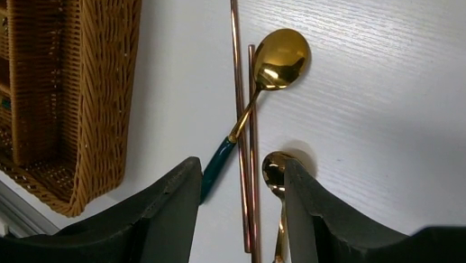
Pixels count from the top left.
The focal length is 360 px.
Prompt: How far are the fingers' ends from the small spoon at pixel (273, 177)? A rough figure will do.
Response: 12 cm

Prompt: Compared with the jaws, is the large spoon at pixel (281, 58) on the left or the right?
Response: right

Prompt: How far should I advance the hand so its fingertips are level with the large spoon at pixel (281, 58)? A rough figure will do.
Response: 12 cm

